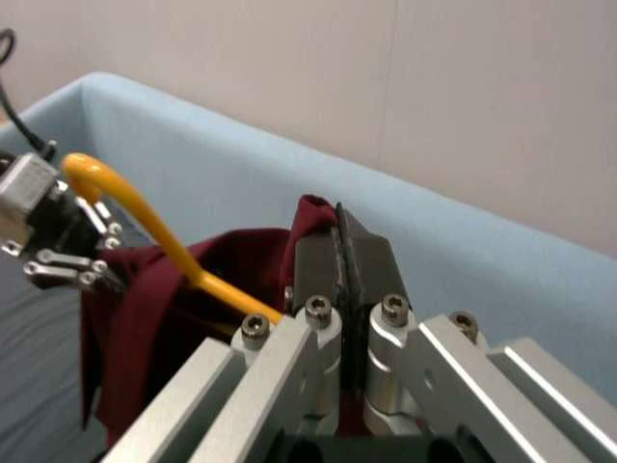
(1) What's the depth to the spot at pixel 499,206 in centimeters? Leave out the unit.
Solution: 54.3
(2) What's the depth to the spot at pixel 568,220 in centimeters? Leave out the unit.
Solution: 49.0
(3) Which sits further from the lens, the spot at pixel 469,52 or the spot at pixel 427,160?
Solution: spot at pixel 427,160
